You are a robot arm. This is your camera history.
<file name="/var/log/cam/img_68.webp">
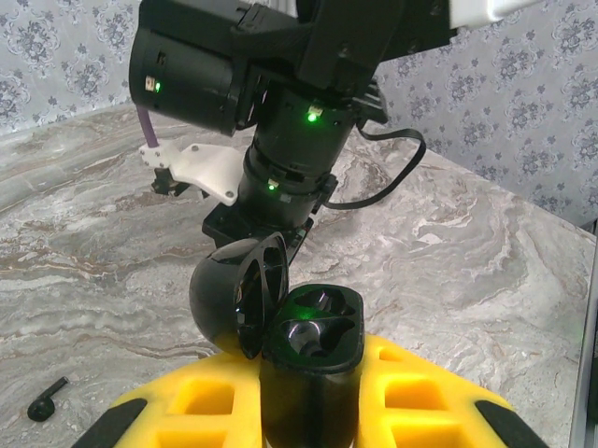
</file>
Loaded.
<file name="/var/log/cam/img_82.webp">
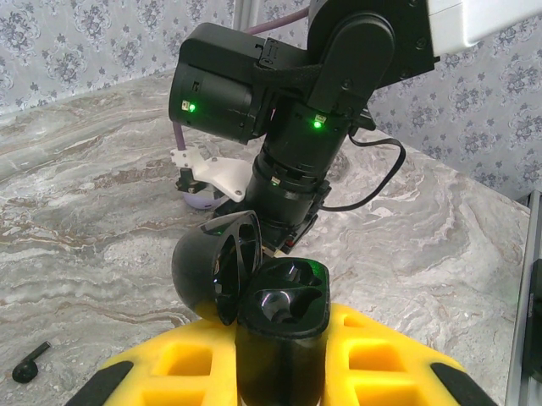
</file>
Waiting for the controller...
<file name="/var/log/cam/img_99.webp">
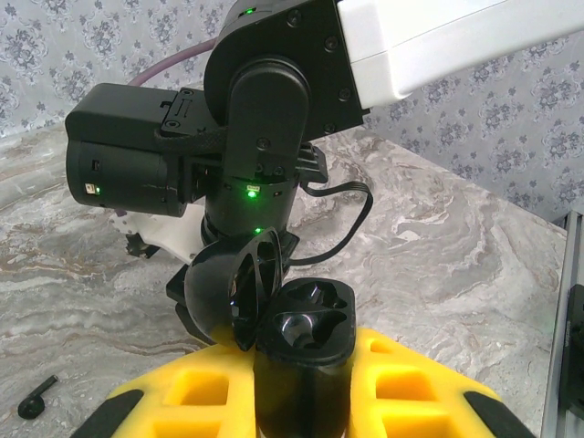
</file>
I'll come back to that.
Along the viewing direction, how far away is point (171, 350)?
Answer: 32.1 cm
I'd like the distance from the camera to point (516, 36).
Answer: 15.6 cm
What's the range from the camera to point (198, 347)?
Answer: 32.9 cm
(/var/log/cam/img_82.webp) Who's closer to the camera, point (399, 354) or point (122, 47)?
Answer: Point (399, 354)
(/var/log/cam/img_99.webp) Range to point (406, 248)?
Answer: 48.0 cm
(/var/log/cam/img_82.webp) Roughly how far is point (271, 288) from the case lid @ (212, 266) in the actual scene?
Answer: 1.9 cm
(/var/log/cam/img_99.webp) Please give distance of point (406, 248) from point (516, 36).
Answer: 34.9 cm
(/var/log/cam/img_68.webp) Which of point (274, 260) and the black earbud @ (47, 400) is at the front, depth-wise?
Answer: Point (274, 260)
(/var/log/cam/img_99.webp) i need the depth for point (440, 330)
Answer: 39.3 cm
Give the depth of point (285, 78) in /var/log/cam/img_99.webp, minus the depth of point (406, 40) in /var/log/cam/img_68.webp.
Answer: -2.4 cm
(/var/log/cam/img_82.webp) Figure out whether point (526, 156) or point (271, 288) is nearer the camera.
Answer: Point (271, 288)
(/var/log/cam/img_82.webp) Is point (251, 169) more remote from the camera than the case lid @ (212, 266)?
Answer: Yes
